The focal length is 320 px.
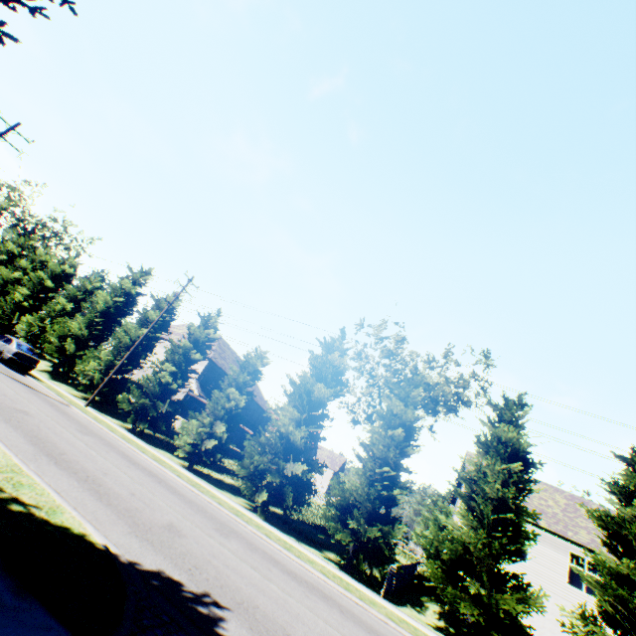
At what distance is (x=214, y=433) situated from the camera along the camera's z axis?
20453mm

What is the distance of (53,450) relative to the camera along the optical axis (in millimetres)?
9227

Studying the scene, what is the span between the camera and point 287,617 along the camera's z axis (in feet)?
22.5

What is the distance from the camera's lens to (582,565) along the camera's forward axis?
84.5ft

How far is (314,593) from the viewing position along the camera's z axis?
374 inches

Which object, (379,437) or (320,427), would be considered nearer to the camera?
(379,437)

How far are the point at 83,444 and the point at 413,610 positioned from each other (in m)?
16.3

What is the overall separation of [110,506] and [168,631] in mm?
4363

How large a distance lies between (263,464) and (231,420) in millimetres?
4982

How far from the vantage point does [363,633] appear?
8461 millimetres

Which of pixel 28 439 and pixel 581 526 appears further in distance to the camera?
pixel 581 526

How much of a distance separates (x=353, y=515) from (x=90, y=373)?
71.0ft

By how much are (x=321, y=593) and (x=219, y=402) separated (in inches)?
529

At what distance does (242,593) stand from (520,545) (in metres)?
13.0

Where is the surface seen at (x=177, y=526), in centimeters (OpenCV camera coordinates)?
(-385, 570, 871)

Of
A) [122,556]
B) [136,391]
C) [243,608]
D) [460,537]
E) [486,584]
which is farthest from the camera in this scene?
[136,391]

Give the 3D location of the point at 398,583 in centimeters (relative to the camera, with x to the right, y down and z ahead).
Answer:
(408, 1340, 1603)

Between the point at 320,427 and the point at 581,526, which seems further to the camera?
the point at 581,526

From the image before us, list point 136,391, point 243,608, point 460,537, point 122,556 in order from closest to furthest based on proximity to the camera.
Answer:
point 122,556 < point 243,608 < point 460,537 < point 136,391

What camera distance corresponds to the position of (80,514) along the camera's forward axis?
6.38 meters

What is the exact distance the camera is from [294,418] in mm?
19500

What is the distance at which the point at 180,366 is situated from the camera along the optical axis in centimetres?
2420

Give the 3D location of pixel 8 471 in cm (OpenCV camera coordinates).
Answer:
(-599, 297, 615)
